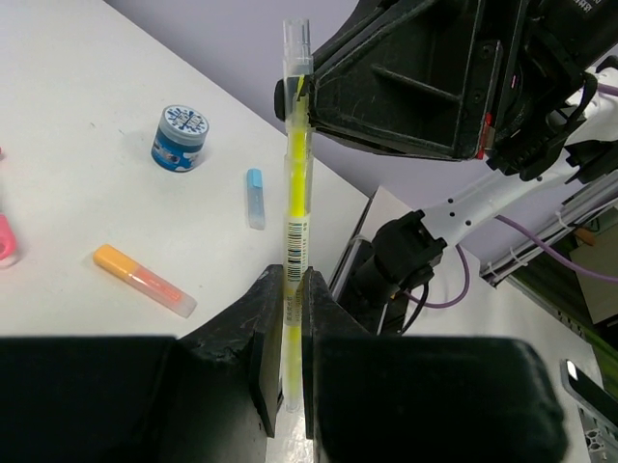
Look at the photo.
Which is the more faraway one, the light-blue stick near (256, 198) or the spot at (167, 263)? The light-blue stick near (256, 198)
